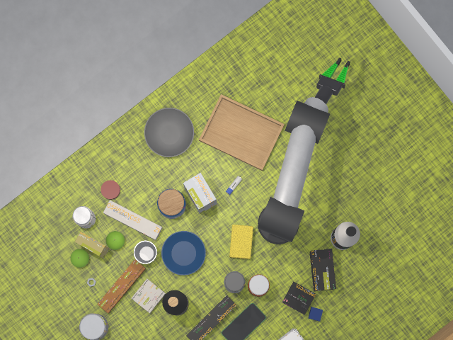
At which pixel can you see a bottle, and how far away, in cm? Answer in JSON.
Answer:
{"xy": [175, 302], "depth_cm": 385.3}

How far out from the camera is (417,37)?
4.066 m

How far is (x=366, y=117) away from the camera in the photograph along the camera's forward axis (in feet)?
13.860

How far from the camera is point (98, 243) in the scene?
4.022m

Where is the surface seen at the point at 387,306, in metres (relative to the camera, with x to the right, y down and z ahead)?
(0.515, 0.436, 4.151)

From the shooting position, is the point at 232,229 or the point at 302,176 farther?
the point at 232,229

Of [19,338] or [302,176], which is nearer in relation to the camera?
[302,176]

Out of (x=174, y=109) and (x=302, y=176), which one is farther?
(x=174, y=109)

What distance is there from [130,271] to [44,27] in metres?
1.278

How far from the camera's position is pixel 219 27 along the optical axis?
498.1 centimetres

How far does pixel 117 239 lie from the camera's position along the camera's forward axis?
412.2cm

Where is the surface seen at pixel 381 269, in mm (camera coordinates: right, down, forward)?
(499, 319, 4165)

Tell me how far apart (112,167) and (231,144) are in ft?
1.294

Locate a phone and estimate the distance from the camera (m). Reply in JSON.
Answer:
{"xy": [244, 324], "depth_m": 4.136}

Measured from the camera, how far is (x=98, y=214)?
4.186 meters

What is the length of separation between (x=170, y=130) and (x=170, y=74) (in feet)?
2.566

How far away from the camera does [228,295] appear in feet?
13.633

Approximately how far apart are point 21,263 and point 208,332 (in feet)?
2.101

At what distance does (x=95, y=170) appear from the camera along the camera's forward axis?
4203 millimetres
